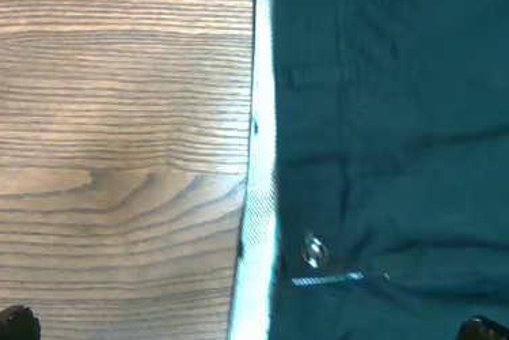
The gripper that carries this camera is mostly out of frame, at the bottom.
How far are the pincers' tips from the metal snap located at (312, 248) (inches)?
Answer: 7.7
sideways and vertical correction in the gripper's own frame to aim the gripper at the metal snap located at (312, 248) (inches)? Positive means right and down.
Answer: [1.6, 3.8]
